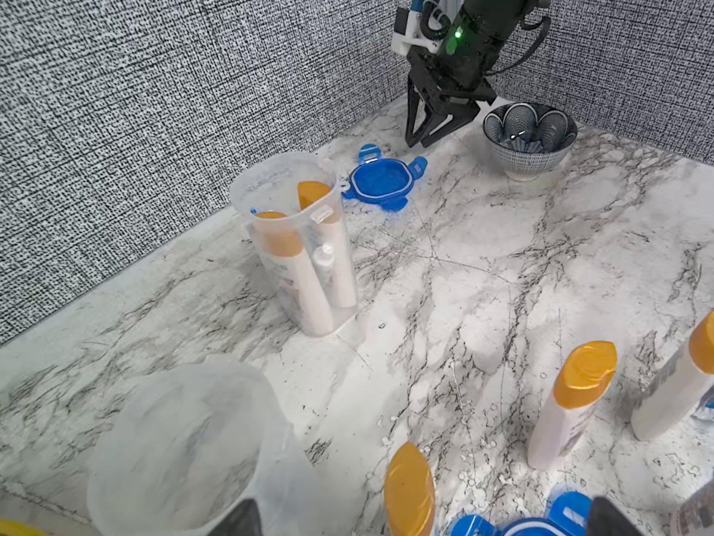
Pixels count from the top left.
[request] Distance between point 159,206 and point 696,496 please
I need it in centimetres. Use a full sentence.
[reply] A string stretched from point 159,206 to point 696,496 would measure 56.5 centimetres.
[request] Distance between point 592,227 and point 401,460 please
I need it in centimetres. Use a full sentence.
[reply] A string stretched from point 592,227 to point 401,460 would measure 36.6 centimetres.
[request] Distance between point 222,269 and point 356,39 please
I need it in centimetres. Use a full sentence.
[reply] A string stretched from point 222,269 to point 356,39 would measure 38.1 centimetres.
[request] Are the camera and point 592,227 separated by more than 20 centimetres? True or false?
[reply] True.
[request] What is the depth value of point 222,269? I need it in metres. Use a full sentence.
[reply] The camera sees point 222,269 at a depth of 0.448 metres.
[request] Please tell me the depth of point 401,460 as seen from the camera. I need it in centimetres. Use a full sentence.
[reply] Measured from the camera, point 401,460 is 18.1 centimetres away.
